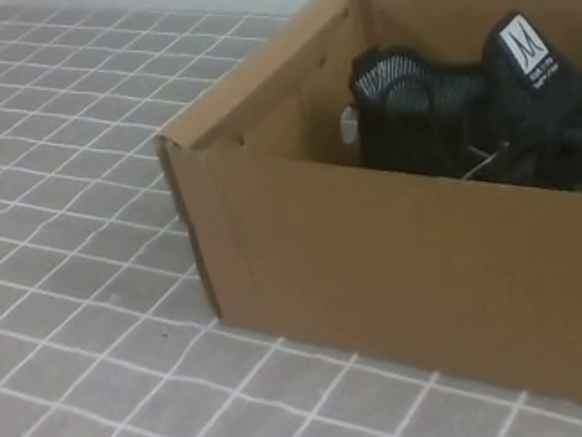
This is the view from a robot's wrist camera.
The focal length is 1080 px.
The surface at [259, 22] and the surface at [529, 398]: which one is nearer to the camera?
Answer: the surface at [529, 398]
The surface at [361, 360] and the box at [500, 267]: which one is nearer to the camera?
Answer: the box at [500, 267]
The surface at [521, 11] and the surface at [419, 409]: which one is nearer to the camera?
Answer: the surface at [419, 409]
